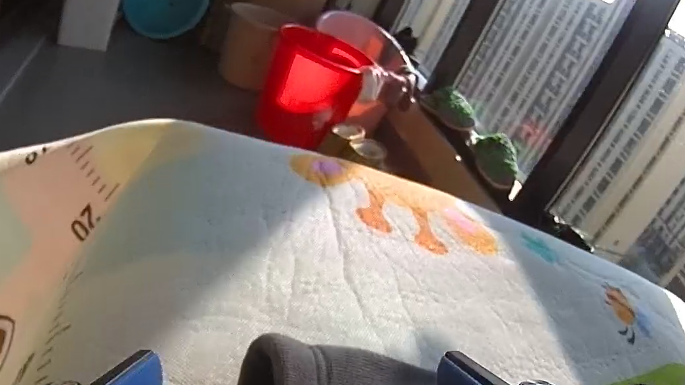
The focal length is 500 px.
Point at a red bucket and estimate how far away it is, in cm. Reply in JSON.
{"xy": [312, 88], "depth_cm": 138.1}
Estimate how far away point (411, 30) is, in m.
1.970
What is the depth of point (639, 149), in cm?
101.0
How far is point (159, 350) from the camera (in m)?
0.209
